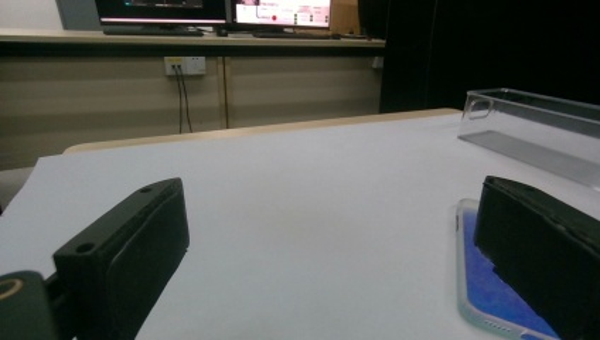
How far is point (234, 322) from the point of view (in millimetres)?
182

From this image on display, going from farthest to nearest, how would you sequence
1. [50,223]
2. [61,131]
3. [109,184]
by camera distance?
[61,131] > [109,184] > [50,223]

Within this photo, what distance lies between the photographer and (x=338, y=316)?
0.616 ft

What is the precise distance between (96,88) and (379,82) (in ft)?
5.092

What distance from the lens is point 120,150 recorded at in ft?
1.252

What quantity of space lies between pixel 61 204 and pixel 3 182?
1.568 meters

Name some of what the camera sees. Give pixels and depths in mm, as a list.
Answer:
- phone [488,298]: 202 mm

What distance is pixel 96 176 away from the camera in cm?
32.5

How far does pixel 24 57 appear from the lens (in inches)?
43.10

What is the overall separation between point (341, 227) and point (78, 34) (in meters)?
1.430

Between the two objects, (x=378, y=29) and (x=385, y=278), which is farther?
(x=378, y=29)

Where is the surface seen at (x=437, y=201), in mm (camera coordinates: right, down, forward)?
(140, 32, 313)

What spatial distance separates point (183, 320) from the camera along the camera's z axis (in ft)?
0.592

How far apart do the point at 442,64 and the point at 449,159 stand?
115.8 centimetres

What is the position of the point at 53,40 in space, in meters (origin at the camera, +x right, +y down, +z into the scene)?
(-0.895, -0.471, 1.103)

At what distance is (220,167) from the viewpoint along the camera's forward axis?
1.170 ft

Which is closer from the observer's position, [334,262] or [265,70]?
[334,262]

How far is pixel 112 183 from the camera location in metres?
0.314
